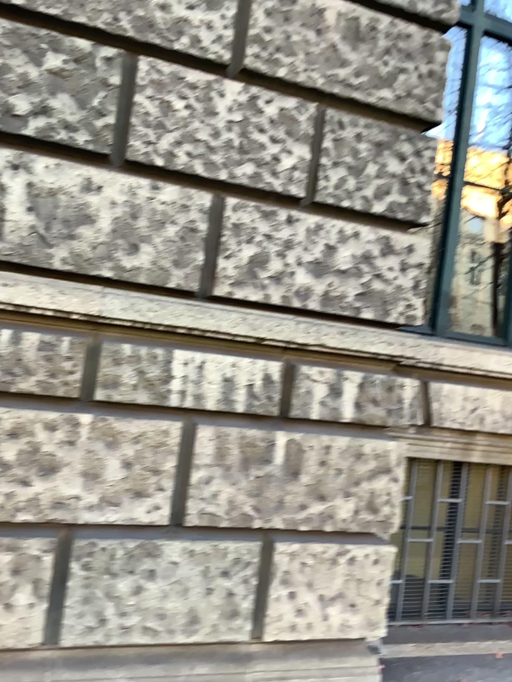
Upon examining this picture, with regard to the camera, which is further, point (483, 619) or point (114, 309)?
point (483, 619)

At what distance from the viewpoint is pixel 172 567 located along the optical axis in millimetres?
2722

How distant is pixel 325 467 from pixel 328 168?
1404mm

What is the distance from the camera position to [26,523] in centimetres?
252

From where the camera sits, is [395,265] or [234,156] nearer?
[234,156]

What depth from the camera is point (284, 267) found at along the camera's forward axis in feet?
9.37

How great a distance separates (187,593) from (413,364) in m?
1.53

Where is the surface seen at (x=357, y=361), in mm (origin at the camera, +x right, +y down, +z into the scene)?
(490, 101, 3014)

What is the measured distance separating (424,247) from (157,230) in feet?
4.36

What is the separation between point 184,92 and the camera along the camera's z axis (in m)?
2.67

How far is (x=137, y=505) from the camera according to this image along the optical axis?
266cm

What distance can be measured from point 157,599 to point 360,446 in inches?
44.6

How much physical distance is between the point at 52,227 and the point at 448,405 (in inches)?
91.7

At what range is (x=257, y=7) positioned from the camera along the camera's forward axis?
2.75m

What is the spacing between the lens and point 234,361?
9.16 feet

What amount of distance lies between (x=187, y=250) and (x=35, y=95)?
0.87 meters

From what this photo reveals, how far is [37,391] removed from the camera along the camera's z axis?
2525mm

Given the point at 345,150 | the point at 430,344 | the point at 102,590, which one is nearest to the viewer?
the point at 102,590

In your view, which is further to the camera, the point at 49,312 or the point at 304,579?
the point at 304,579

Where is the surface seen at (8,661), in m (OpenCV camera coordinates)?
(-1.00, 1.29, 2.56)

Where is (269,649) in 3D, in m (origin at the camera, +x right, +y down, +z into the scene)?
(0.06, 1.43, 2.94)

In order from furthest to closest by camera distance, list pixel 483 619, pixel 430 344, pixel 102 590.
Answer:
pixel 483 619 > pixel 430 344 > pixel 102 590

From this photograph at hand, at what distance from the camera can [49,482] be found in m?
2.54
